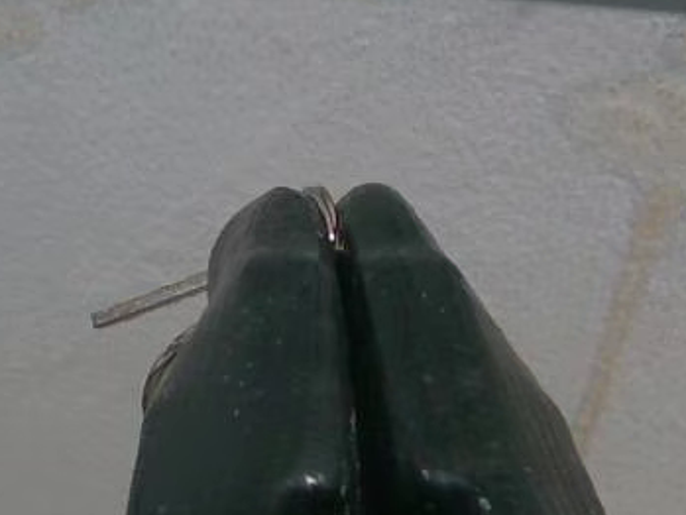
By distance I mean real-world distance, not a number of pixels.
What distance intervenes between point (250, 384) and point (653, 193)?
8.00 inches

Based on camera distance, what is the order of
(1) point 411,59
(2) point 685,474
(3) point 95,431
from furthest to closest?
(3) point 95,431 → (2) point 685,474 → (1) point 411,59

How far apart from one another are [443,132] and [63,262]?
6.23 inches

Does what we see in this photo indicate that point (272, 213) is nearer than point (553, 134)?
Yes

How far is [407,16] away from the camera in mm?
224

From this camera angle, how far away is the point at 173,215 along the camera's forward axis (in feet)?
0.924

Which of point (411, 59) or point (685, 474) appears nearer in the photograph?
point (411, 59)

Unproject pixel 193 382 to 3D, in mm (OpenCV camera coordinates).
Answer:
(-12, 10, 64)

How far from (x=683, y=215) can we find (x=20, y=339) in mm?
259

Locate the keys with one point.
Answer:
[154,299]

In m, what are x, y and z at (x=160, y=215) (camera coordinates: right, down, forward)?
(-0.066, -0.015, 0.283)

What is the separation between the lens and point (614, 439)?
0.295 m

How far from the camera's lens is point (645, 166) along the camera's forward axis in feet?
0.772

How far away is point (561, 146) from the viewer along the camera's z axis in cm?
23.7

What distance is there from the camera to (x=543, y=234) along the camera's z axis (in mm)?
255

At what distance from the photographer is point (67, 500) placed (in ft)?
1.286

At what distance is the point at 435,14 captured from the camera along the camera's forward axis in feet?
0.729

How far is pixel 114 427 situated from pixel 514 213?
20.3 cm
